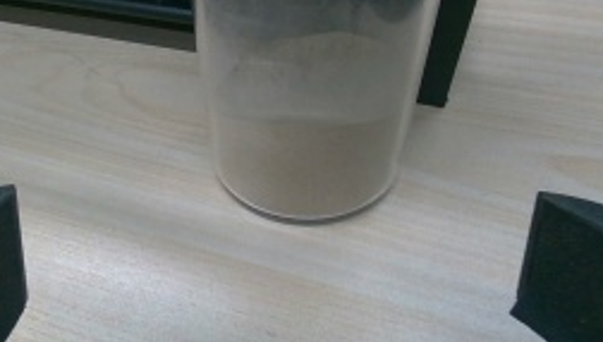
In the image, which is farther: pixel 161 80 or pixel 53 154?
pixel 161 80

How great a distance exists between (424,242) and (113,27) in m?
0.182

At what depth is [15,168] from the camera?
18.2 cm

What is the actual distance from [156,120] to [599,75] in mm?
194

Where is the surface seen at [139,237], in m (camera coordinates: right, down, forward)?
(-0.054, 0.022, 0.167)

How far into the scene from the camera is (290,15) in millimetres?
133

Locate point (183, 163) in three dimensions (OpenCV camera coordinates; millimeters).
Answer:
(-45, -3, 193)

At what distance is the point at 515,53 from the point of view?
25.8 cm

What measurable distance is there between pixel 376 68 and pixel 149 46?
0.453ft

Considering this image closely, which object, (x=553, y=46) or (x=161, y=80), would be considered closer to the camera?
(x=161, y=80)

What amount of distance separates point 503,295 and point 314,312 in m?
0.057

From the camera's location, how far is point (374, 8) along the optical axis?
13.6 cm

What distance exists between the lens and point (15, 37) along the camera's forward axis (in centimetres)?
24.0

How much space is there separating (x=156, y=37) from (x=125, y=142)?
0.076 meters

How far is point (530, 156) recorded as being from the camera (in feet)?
0.684

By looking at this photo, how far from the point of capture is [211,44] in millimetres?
147

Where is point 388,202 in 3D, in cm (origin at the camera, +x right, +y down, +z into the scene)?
(2.9, 1.1, 18.7)

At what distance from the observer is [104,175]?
184mm

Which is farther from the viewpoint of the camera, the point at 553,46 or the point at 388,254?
the point at 553,46

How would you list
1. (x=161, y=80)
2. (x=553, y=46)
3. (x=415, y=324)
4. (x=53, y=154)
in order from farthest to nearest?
(x=553, y=46) → (x=161, y=80) → (x=53, y=154) → (x=415, y=324)

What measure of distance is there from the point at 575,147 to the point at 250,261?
13.4 centimetres

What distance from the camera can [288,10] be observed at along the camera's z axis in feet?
0.433

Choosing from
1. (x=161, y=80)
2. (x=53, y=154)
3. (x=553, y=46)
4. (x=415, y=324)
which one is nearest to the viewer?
(x=415, y=324)
